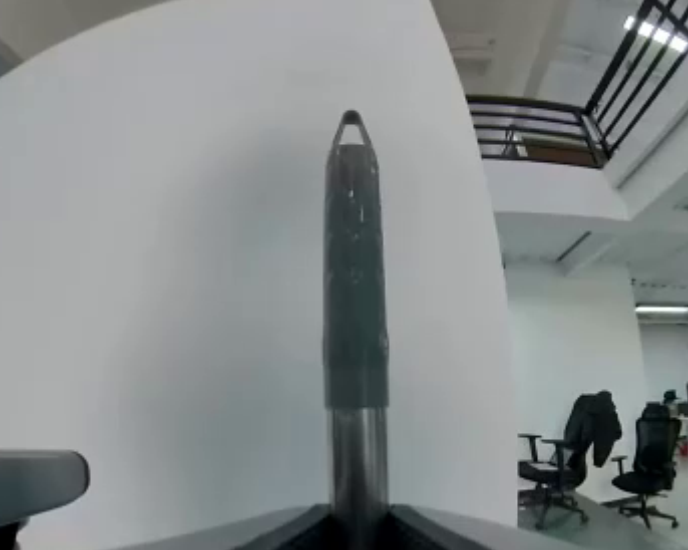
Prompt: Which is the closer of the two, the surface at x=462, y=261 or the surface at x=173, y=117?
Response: the surface at x=462, y=261

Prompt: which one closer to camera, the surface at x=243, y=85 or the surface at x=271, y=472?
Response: the surface at x=271, y=472

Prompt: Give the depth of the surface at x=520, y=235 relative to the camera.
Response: 109.9 in

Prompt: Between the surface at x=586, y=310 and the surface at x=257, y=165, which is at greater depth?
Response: the surface at x=586, y=310

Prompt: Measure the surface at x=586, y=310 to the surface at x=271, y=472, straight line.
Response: 157.4 in

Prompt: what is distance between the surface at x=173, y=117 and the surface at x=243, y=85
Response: 5.5 in

